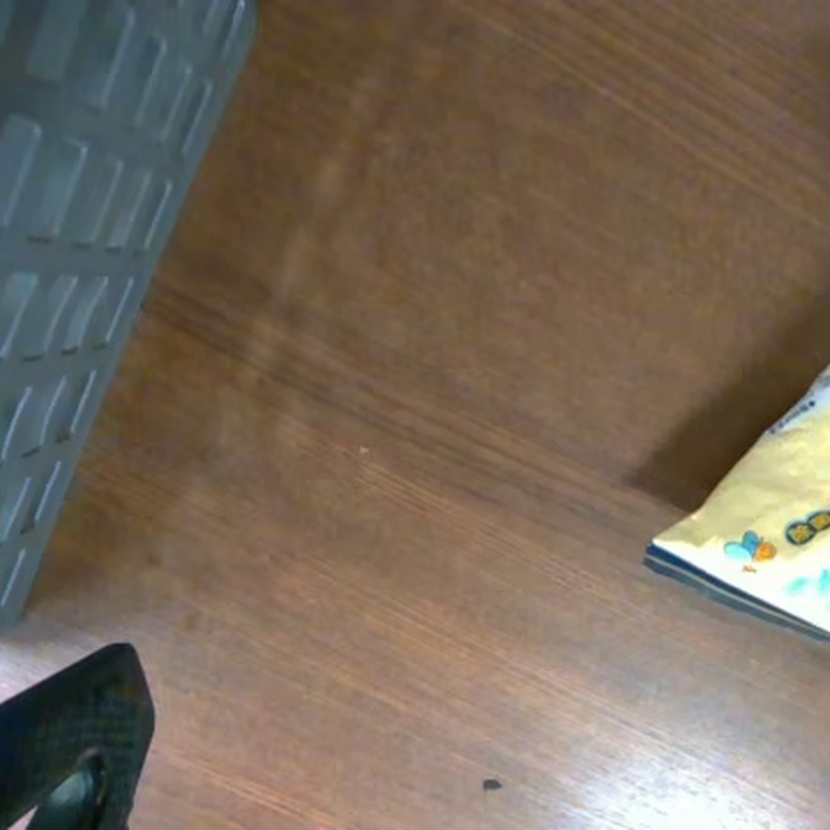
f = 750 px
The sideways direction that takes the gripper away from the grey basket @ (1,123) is right.
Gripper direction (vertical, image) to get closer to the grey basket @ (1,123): up.
